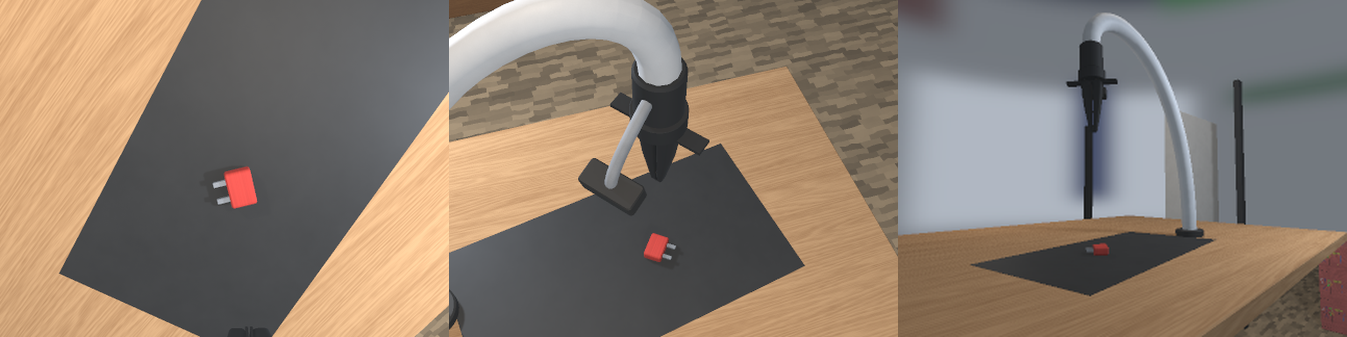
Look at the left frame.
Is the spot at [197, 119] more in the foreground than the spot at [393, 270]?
yes
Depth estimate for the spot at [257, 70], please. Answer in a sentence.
I'd say 39.2 cm.
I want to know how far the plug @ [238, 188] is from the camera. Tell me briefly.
40.9 cm or so.
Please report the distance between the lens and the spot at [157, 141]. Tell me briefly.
About 40.9 cm from the camera.
